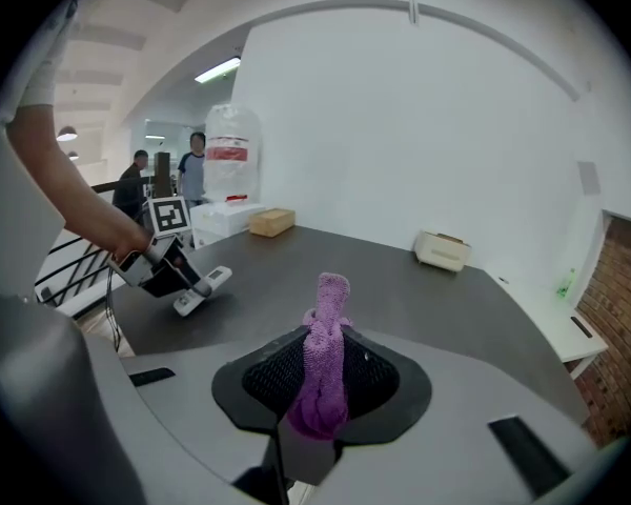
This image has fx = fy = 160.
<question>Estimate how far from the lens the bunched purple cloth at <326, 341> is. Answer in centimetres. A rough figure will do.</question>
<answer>Close to 9 centimetres.</answer>
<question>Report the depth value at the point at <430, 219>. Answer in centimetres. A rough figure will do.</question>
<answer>The camera is 62 centimetres from the point at <430, 219>.</answer>
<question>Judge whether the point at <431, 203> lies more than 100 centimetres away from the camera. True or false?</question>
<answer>false</answer>
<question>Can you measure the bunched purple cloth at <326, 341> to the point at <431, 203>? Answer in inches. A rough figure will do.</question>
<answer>roughly 30 inches</answer>
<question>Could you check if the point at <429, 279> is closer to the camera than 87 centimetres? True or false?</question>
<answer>true</answer>
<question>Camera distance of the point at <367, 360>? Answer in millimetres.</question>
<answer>That's 69 millimetres.</answer>
